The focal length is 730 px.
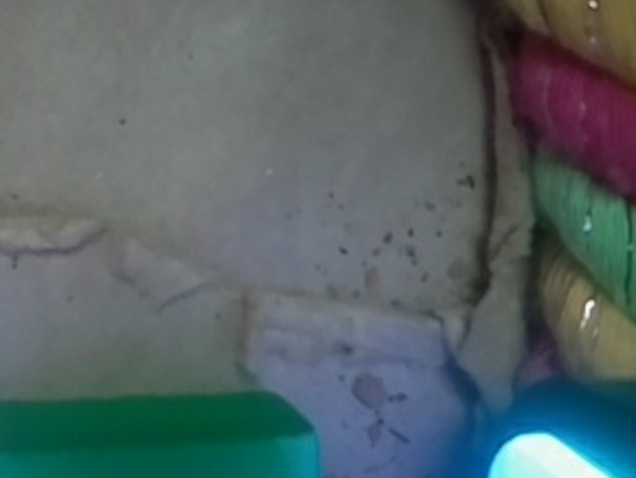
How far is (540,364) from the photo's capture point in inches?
2.91

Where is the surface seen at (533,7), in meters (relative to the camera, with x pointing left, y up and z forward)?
(-0.019, 0.021, 0.067)

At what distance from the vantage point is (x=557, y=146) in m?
0.069

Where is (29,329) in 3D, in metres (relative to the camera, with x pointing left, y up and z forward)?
(0.027, -0.009, 0.066)

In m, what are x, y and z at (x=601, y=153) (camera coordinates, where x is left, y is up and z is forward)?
(-0.024, 0.007, 0.065)

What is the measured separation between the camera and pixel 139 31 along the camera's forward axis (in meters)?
0.069

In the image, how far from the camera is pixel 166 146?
69 mm

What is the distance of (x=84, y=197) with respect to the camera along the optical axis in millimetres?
67

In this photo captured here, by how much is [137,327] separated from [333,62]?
0.107 ft

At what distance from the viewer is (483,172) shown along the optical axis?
0.078 meters

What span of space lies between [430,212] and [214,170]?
0.022 metres

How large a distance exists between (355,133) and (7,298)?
3.8 centimetres

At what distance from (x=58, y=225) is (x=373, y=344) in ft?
0.108

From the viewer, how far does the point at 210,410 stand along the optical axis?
0.217 ft

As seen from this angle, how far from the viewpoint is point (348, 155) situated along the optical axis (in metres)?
0.074

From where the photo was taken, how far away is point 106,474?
58mm

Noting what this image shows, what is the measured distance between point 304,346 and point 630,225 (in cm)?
3.1
